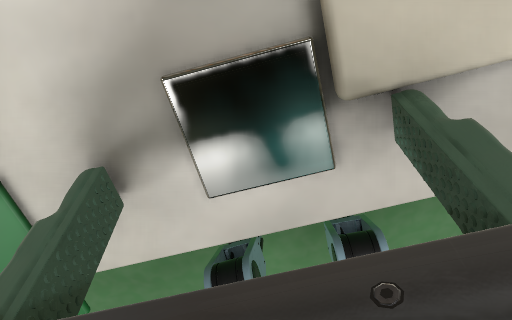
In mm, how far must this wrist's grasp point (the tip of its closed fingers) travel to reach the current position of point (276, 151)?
12

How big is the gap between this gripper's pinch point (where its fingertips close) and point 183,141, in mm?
27

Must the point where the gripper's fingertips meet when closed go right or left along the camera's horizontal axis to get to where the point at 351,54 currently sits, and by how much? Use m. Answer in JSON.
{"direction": "right", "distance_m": 0.035}

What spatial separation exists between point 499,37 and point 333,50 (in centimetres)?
5.5

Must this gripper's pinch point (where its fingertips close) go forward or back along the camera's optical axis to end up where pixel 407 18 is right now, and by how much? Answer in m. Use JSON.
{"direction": "back", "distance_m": 0.027}

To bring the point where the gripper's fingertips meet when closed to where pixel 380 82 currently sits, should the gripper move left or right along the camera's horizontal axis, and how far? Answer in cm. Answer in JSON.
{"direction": "right", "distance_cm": 4.6}

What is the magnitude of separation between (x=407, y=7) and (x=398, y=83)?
25 mm

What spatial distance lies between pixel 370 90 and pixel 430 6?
0.032 m

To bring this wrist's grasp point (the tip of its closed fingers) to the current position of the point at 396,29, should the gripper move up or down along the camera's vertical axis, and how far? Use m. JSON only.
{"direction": "up", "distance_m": 0.040}

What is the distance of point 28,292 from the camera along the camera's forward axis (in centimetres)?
9.9

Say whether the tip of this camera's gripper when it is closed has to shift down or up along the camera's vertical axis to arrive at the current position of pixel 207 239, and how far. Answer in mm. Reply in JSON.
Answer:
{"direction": "down", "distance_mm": 40}

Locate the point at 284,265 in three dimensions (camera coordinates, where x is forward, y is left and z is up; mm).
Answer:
(1298, -94, -348)

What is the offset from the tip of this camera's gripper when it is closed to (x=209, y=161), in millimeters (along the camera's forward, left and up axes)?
(6, 16, -3)

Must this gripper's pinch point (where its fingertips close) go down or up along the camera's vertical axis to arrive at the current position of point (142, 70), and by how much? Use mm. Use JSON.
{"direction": "up", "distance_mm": 29}

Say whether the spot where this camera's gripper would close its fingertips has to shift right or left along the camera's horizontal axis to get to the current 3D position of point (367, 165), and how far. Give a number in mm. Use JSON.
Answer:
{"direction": "right", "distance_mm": 50}

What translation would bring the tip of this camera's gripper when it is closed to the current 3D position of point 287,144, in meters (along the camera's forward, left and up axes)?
(0.003, -0.015, 0.003)

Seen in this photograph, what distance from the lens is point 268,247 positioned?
1.255m

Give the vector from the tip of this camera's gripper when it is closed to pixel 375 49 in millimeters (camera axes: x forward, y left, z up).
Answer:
(-22, -43, 34)

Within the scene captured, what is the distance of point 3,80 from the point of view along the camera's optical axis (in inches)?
5.57

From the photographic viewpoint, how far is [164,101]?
0.148 metres
